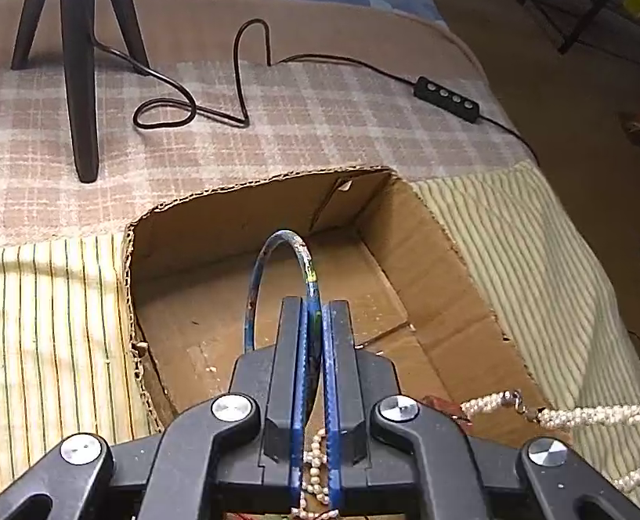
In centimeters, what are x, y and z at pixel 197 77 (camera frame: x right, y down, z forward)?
(-9.7, -14.2, 35.4)

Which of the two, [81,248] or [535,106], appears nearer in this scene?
[81,248]

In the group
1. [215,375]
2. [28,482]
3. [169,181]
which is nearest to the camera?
[28,482]

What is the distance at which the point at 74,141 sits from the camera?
271mm

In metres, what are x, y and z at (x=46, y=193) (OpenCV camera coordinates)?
(-0.169, -0.036, 0.263)

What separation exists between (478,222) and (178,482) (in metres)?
0.35

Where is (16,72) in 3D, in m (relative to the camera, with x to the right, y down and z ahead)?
(-0.232, -0.134, 0.293)

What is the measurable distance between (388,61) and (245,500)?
0.46m

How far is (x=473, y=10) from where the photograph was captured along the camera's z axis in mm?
1427

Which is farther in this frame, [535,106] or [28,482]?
[535,106]

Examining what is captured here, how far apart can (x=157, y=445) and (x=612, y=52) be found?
242.1 centimetres

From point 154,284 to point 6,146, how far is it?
145 mm

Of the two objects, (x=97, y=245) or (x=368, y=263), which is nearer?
(x=97, y=245)

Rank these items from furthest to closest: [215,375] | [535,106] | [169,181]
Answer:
[535,106] > [169,181] > [215,375]

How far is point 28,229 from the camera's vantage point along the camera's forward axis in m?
0.25

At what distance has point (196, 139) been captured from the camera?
32.5 cm

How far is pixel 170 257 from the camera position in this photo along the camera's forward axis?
0.24 metres

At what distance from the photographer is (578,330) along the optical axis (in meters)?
0.35

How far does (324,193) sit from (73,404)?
181 mm

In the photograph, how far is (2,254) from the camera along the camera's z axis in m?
0.23

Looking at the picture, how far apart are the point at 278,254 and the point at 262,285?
2.4cm

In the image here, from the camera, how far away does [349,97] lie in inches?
15.80

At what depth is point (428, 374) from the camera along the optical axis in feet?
0.96
